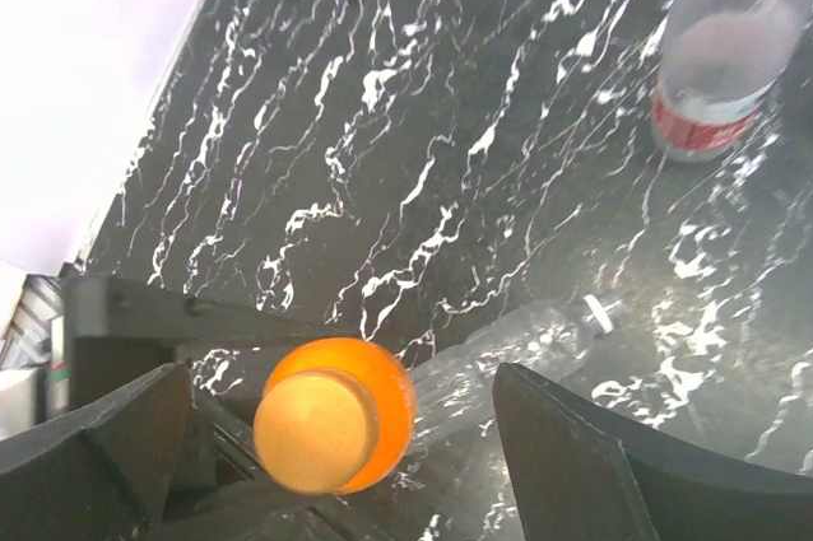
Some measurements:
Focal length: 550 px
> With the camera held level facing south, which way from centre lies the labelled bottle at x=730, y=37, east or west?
West.
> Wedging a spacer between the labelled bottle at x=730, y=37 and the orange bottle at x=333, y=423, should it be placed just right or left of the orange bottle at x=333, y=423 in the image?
Right.
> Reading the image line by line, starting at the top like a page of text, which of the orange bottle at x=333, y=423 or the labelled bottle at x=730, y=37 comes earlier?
The labelled bottle.
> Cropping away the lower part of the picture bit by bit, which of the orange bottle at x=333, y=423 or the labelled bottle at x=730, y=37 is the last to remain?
The labelled bottle.
